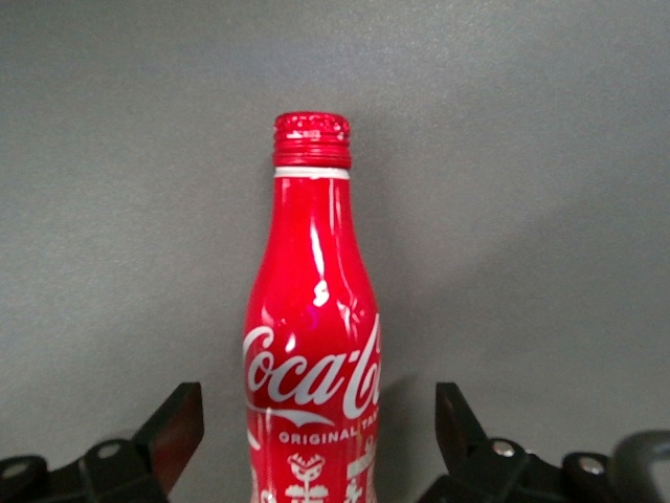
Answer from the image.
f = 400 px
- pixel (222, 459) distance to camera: 18.5 cm.
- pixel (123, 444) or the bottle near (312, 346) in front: Pixel (123, 444).
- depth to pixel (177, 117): 16.6 cm.
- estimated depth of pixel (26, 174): 16.6 cm.
